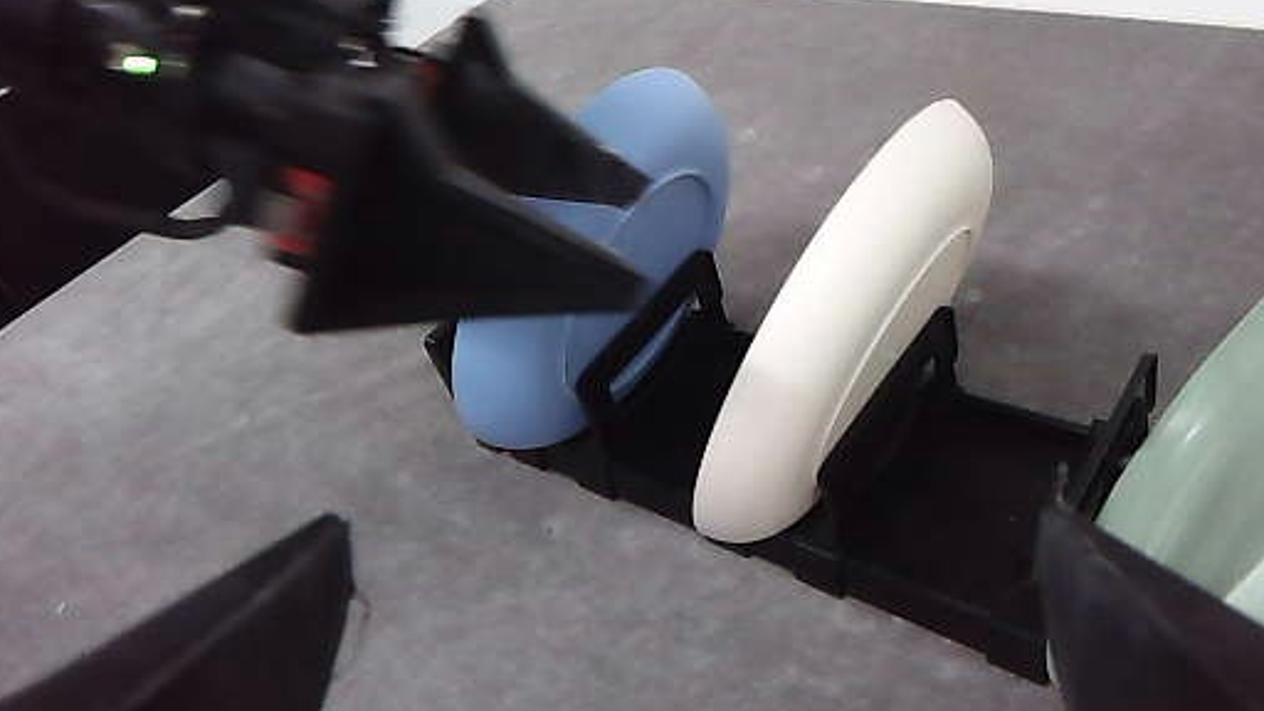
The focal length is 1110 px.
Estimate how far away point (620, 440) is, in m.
0.545
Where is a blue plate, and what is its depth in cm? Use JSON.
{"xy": [517, 364], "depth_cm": 47.1}
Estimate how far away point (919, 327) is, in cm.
46.0
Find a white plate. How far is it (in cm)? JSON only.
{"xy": [885, 260], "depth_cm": 37.5}
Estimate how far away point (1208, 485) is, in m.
0.435
